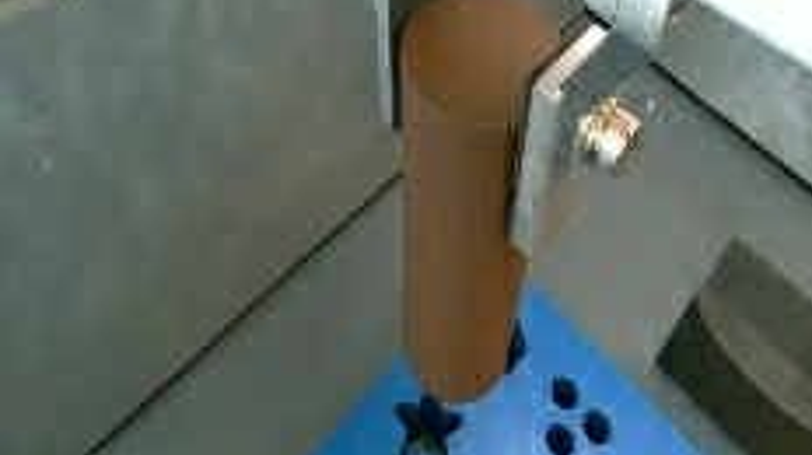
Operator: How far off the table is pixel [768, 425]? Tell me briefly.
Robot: It's 3.9 cm up.
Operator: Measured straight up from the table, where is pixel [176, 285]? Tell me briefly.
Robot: It's 3.7 cm up.
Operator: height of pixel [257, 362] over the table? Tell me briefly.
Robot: It's 0.0 cm up.
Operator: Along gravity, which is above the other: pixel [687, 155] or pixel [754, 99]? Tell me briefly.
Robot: It's pixel [754, 99].
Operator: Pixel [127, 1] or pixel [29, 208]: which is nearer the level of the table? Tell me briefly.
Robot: It's pixel [29, 208].
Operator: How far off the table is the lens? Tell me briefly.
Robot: The camera is at 38.6 cm.
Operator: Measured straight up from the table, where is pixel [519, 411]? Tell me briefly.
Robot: It's 5.0 cm up.
